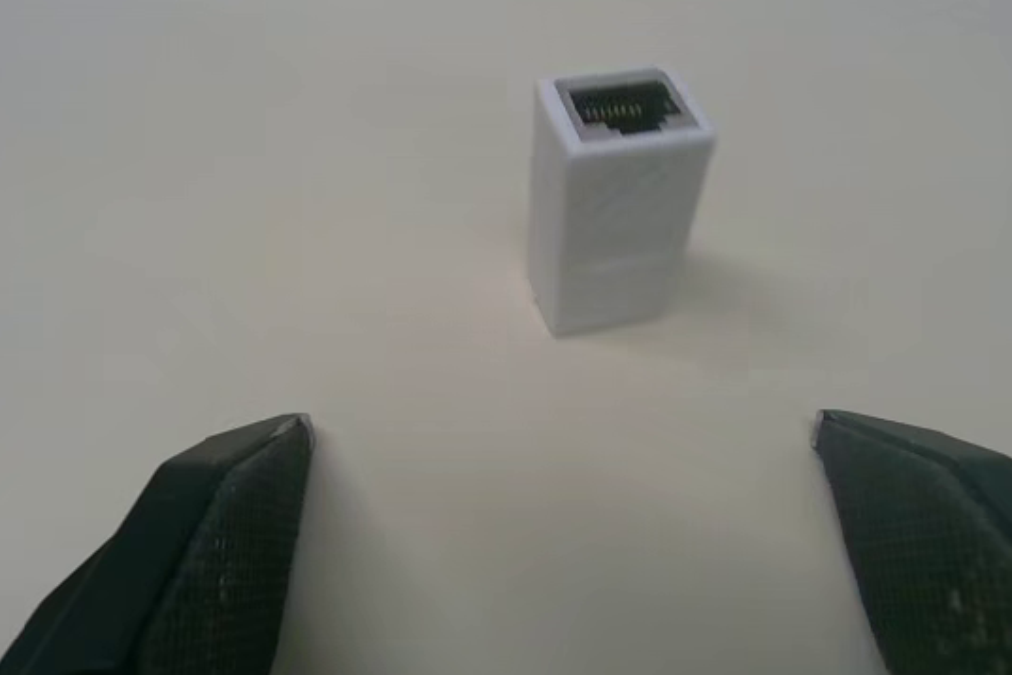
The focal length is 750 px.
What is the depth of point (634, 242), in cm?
10.2
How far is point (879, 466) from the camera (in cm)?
8.4
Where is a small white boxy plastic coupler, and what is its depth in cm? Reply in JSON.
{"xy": [620, 198], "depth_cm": 9.6}
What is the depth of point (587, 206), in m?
0.10
